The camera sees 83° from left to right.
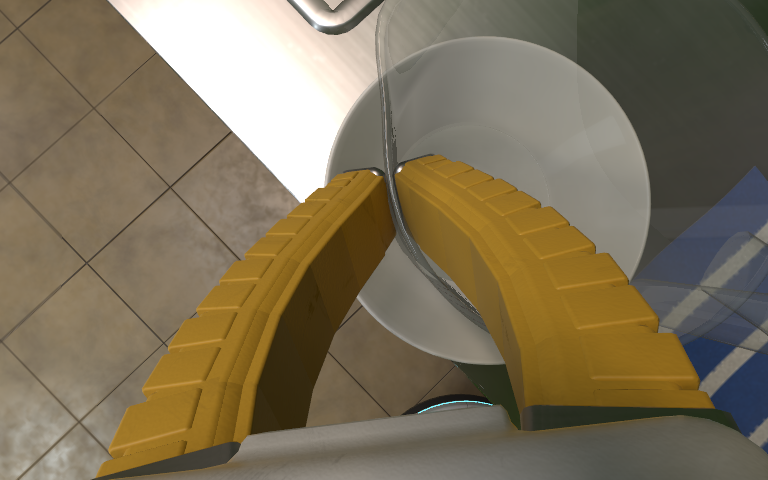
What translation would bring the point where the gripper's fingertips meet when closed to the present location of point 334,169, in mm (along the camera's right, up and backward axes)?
(-30, 20, -53)

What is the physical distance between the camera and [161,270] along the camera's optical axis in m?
1.175

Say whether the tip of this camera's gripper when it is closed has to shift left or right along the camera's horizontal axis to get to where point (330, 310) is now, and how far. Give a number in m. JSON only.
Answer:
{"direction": "left", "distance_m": 0.020}

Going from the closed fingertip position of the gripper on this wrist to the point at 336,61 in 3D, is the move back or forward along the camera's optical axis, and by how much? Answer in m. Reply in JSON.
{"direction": "forward", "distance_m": 0.131}

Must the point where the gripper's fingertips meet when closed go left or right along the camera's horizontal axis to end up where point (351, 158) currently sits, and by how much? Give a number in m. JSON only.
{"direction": "left", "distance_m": 0.022}

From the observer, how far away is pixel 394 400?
3.912 feet

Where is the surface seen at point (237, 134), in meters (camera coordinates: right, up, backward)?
(-0.100, 0.072, -0.294)

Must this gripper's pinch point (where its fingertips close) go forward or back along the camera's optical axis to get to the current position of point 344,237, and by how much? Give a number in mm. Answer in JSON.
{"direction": "back", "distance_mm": 36}

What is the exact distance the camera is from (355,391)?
3.898ft

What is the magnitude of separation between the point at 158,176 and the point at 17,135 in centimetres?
39.0

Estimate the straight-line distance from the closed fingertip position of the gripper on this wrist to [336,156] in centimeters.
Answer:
6.6

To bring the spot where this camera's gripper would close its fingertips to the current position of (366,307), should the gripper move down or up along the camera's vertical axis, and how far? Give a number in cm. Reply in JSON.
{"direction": "down", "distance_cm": 5.0}

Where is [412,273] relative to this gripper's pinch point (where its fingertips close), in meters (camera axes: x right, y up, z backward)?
(0.013, -0.036, -0.091)

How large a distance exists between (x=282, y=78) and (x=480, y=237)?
239 mm

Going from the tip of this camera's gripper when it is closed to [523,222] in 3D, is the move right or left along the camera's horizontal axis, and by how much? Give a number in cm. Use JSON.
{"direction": "right", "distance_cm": 2.9}

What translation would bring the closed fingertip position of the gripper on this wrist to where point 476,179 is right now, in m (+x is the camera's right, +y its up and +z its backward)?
(0.023, 0.002, 0.038)

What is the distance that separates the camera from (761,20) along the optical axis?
0.315 meters

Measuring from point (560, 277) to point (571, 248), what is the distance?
0.010 metres

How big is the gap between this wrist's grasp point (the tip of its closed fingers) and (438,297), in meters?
0.103

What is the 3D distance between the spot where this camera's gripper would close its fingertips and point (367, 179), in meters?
0.019
